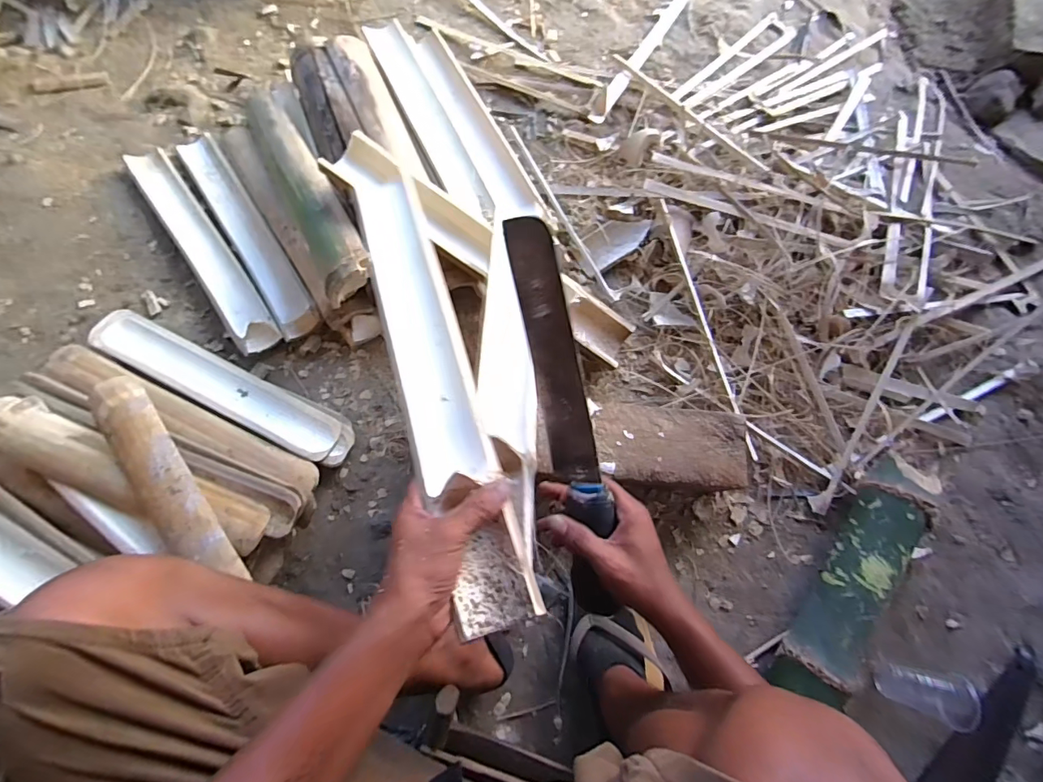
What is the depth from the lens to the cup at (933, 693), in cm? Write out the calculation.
Opposite edges: (875, 666), (980, 718)
Physical size across the view: about 16.1 cm
Apparent size = sqrt((980 - 875)^2 + (718 - 666)^2) = 117 px
Focal length: about 470 px
Depth = focal length * physical size / apparent size = 470 * 16.1 / 117 = 64.7 cm
